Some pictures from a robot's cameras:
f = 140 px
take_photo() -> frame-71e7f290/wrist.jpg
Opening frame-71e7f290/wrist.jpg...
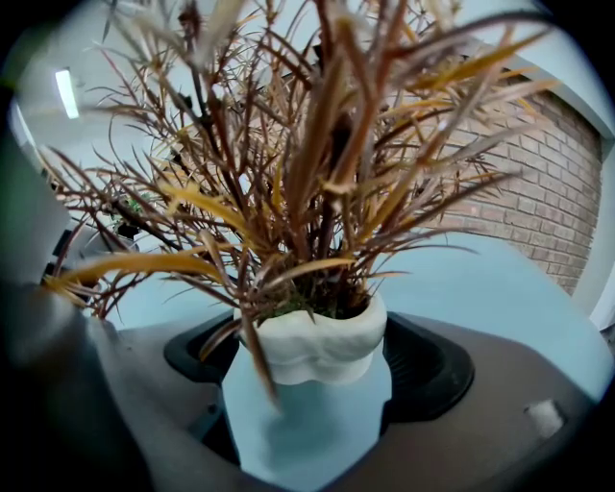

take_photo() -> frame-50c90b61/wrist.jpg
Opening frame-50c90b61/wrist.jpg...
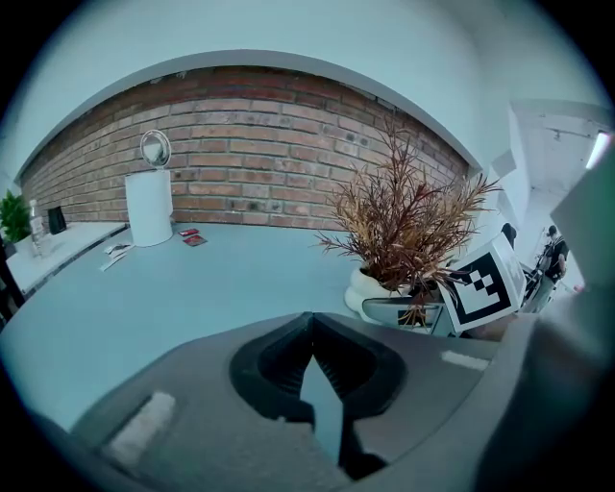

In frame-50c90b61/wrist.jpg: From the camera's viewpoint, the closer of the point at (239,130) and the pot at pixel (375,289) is the pot at pixel (375,289).
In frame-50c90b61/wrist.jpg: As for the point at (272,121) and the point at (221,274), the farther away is the point at (272,121).
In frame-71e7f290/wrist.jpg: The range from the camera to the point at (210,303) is eighteen centimetres.
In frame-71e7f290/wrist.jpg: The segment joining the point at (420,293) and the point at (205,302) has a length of thirty-one centimetres.
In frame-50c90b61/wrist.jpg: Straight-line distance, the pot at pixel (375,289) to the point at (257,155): fifty-nine centimetres.
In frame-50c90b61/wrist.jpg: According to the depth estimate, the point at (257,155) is fifty centimetres from the camera.
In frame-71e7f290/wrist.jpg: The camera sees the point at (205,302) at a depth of eighteen centimetres.
